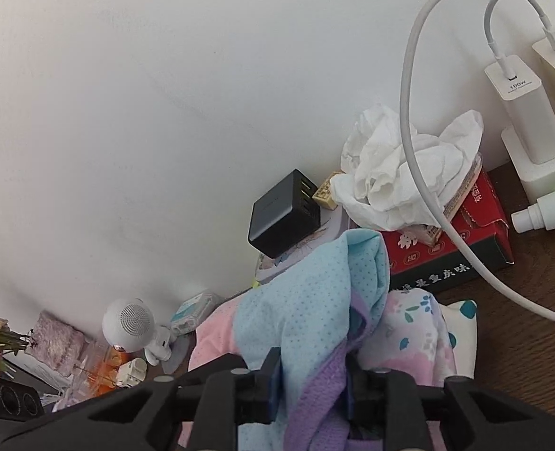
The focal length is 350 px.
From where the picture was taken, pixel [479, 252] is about 19 centimetres away.
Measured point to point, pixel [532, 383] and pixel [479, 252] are 8 centimetres apart.
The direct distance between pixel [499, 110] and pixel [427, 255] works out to 12 centimetres.
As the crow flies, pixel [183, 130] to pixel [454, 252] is 24 centimetres.
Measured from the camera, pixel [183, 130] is 30 centimetres away.
